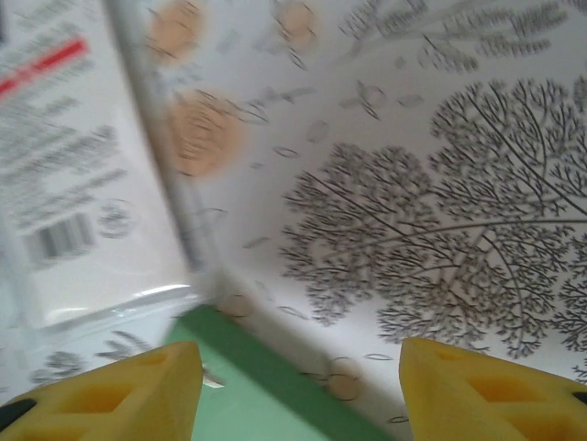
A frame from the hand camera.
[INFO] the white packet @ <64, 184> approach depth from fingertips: 5.7 centimeters
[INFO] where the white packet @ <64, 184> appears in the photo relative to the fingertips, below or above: above
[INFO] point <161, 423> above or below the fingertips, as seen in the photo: below
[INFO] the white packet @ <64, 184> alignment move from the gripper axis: 8.7 centimeters to the left, 2.8 centimeters up
